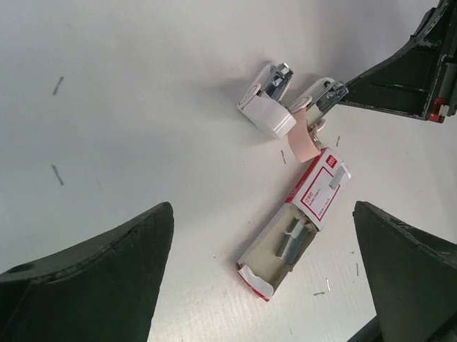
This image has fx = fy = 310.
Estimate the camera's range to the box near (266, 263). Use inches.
Around 9 inches.
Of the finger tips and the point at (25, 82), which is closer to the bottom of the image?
The finger tips.
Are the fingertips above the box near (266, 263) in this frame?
Yes.
